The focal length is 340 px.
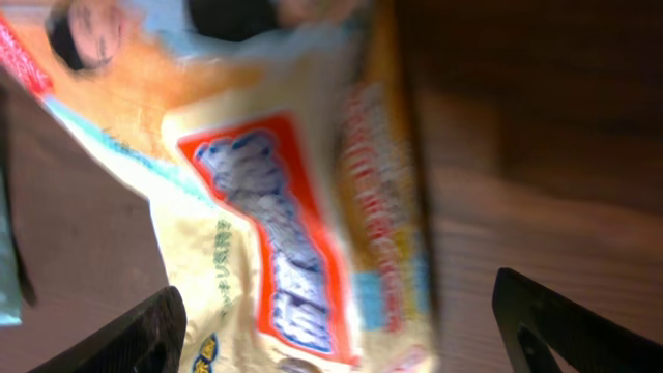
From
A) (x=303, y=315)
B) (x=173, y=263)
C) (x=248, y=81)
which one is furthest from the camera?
(x=173, y=263)

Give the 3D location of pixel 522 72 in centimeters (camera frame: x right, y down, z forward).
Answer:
(6.6, -3.8, 11.3)

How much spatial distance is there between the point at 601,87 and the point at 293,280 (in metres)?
0.119

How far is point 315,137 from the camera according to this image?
3.60 inches

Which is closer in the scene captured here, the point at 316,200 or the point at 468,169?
the point at 316,200

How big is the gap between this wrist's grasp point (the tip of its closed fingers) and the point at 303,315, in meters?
0.020

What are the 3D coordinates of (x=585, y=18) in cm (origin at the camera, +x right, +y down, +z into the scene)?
(8.1, -5.3, 10.5)

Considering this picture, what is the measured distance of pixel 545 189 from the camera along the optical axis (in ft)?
0.401

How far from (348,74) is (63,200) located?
0.162m

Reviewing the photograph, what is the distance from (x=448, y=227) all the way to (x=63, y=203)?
18.5 centimetres

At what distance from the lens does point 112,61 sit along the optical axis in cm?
8.6

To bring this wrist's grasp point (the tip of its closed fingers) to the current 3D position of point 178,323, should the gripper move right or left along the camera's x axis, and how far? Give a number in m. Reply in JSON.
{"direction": "left", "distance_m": 0.040}

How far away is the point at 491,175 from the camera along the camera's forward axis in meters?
0.125

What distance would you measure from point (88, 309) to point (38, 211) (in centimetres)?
6.0

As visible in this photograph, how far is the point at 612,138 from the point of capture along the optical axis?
11.3 cm

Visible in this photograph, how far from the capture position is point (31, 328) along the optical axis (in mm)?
202

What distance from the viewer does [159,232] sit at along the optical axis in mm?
153

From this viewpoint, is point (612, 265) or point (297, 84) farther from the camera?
point (612, 265)

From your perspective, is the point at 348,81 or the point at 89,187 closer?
the point at 348,81

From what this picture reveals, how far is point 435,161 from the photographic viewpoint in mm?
127

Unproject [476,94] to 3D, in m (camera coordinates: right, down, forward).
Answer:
(0.052, -0.032, 0.118)

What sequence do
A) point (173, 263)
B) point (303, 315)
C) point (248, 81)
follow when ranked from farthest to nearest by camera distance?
point (173, 263), point (303, 315), point (248, 81)

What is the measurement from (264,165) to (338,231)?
0.092ft

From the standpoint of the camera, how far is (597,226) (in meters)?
0.123

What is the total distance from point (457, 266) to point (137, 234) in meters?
0.150

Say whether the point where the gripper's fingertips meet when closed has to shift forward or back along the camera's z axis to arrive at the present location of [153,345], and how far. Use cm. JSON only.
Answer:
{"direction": "back", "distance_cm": 1.8}

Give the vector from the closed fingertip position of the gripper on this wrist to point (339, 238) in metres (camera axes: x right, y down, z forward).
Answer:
(0.003, -0.019, 0.002)
